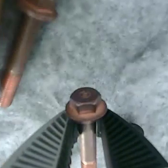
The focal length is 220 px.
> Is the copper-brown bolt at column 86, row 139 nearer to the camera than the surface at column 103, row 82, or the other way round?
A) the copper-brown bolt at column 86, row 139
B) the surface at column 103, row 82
A)
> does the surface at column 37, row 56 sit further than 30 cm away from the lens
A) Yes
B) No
B)
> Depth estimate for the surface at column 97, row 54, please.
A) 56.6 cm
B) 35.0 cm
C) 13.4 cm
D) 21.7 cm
C)
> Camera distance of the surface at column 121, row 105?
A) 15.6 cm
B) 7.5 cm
A)
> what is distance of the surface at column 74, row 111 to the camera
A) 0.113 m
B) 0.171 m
A)
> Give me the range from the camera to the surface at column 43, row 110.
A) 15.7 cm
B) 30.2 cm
A)
